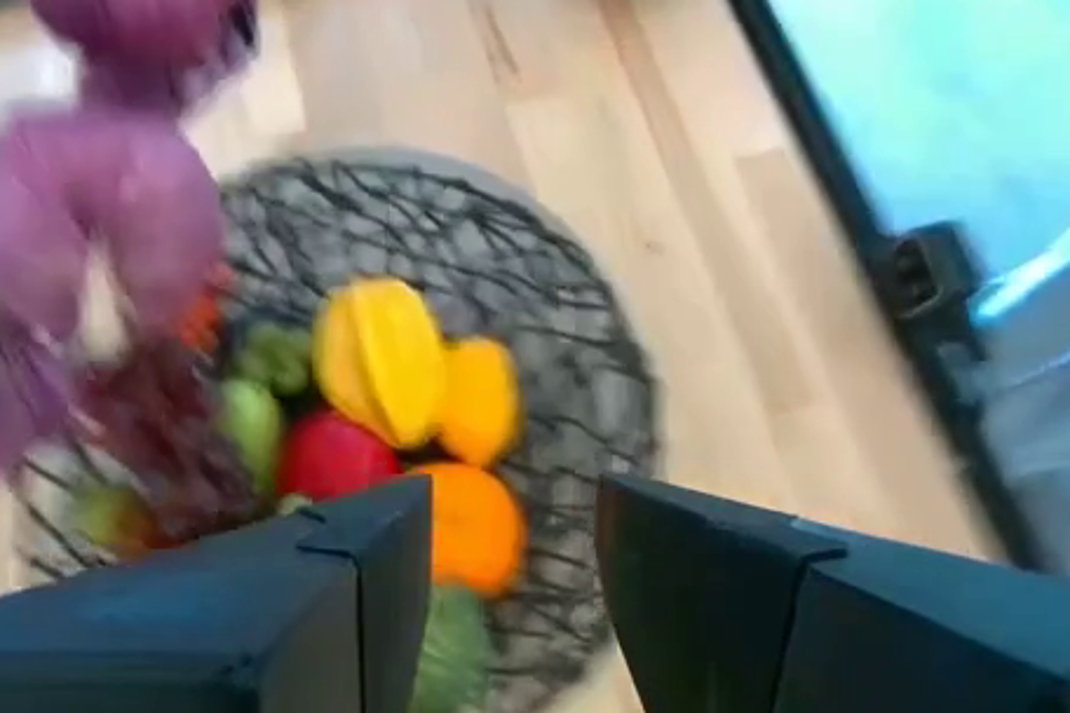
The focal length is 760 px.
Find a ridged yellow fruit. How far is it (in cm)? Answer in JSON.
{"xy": [378, 343], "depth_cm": 42.2}
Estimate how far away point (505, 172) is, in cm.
53.4
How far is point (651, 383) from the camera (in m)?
0.386
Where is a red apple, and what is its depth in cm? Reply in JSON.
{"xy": [336, 456], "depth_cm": 40.2}
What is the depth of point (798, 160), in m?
0.537
